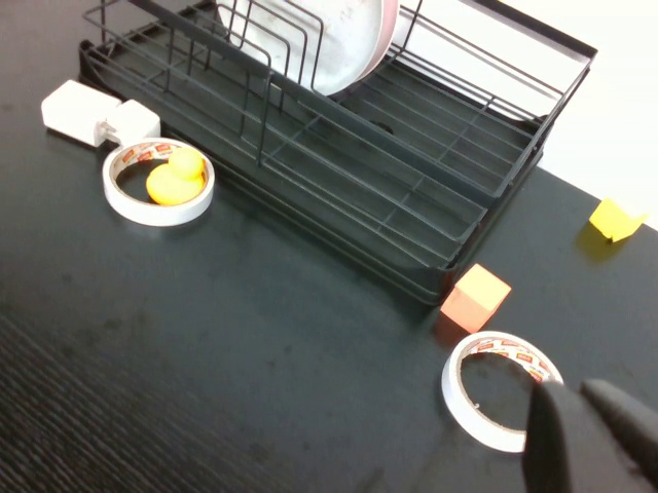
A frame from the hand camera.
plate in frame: Yes.
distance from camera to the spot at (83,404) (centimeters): 41.6
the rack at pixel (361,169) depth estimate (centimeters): 62.4
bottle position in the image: Not in view.
